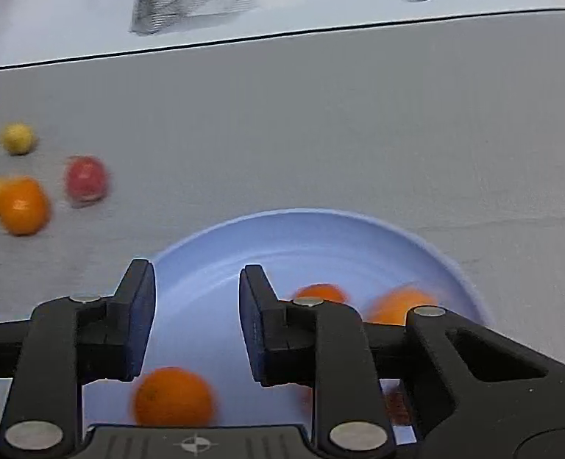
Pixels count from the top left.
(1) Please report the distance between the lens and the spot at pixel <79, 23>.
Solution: About 51.1 cm.
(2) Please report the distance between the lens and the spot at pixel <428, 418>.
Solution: About 8.0 cm.
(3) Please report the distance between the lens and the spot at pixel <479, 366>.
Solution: About 8.6 cm.
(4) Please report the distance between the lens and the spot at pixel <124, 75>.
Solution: About 44.9 cm.
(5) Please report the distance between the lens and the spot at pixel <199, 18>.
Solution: About 48.1 cm.
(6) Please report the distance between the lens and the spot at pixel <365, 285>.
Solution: About 28.0 cm.
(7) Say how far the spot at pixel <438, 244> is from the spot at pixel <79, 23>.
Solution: About 42.3 cm.
